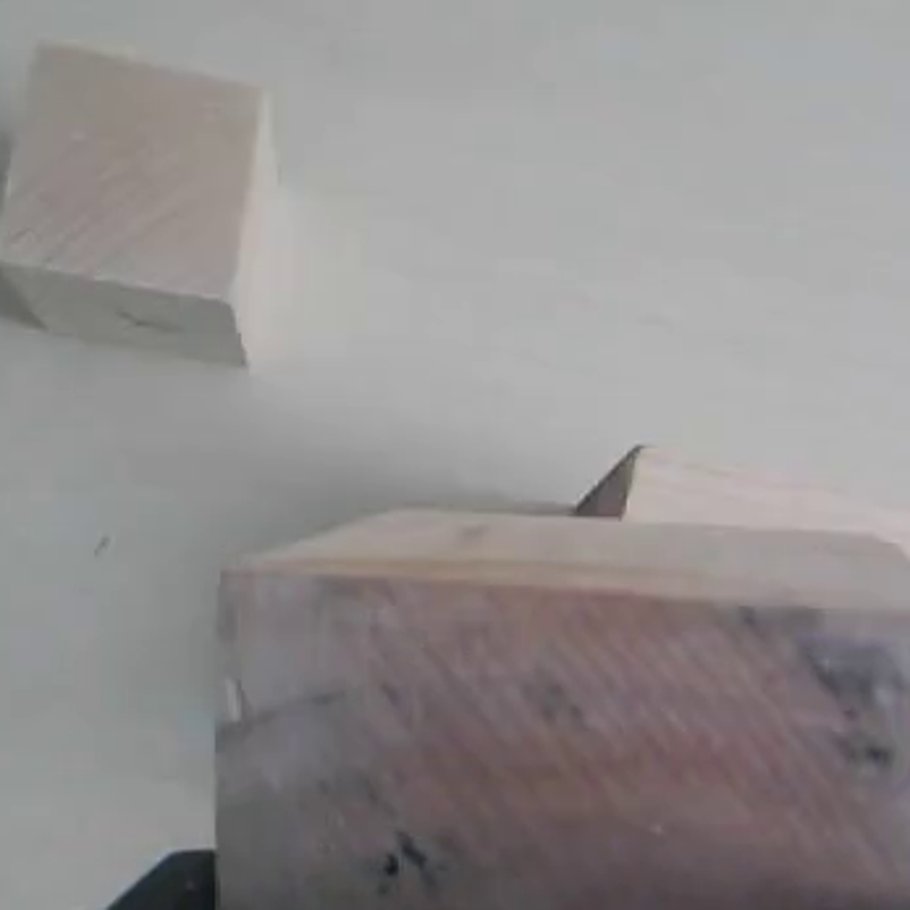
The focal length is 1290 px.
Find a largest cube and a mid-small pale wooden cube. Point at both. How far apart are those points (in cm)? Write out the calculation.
Largest cube: pixel (593, 803), depth ≈ 10.0 cm
Mid-small pale wooden cube: pixel (145, 166), depth ≈ 27.4 cm
Difference in the image plane ≈ 13.6 cm
Depth difference = 27.4 - 10.0 = 17.4 cm
Distance = sqrt(difference in the image plane^2 + depth difference^2) = sqrt(13.6^2 + 17.4^2) = 22.1 cm
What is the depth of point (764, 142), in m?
0.352
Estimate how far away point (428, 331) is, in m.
0.332
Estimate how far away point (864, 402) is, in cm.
34.9
